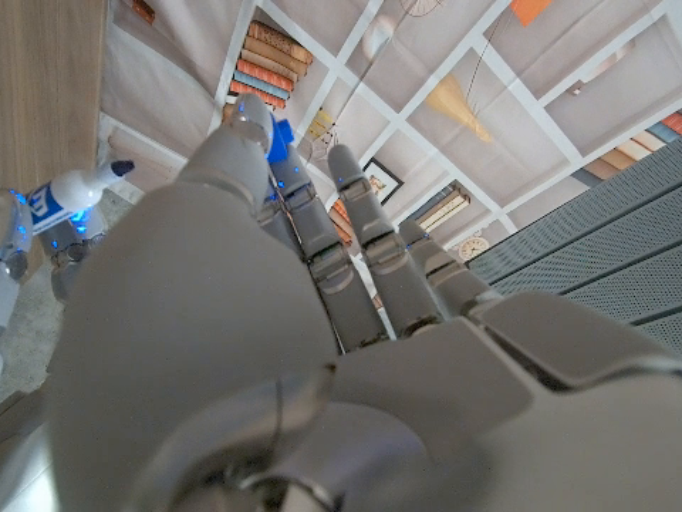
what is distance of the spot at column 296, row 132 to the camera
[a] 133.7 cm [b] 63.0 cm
[b] 63.0 cm
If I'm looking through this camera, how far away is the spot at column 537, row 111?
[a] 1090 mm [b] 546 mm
[b] 546 mm
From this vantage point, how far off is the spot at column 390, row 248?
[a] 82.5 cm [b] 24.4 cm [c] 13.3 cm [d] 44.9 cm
[c] 13.3 cm
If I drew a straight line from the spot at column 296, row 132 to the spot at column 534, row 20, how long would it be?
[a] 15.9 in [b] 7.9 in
[a] 15.9 in
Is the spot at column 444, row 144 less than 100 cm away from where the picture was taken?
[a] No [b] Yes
[b] Yes
